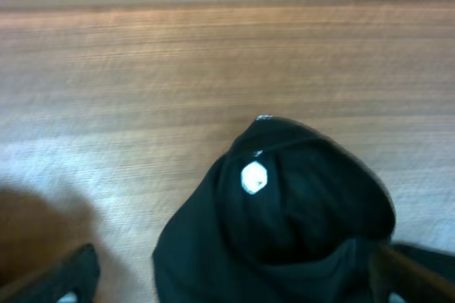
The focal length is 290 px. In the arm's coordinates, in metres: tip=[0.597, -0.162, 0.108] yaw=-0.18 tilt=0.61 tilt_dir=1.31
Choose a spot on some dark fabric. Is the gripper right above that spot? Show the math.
Dark fabric: pixel (261, 252)
Going straight down, the gripper lands at: (224, 229)
Error right in the image ~ 0.026 m
Error up in the image ~ -0.017 m
Image right, in the arm's axes = (cos(yaw), sin(yaw)) = (cos(-0.18), sin(-0.18)) = (0.984, -0.179)
Image up, in the arm's axes = (-sin(yaw), cos(yaw)) = (0.179, 0.984)
Move = error right * image right + error up * image up = 0.026 * (0.984, -0.179) + (-0.017) * (0.179, 0.984) = (0.023, -0.021) m
New position = tip + move = (0.597, -0.162) + (0.023, -0.021) = (0.620, -0.183) m
Distance to move = sqrt(0.023**2 + (-0.021)**2) = 0.031 m
Lined up (within 0.02 m)? 0.031 >= 0.02, so no
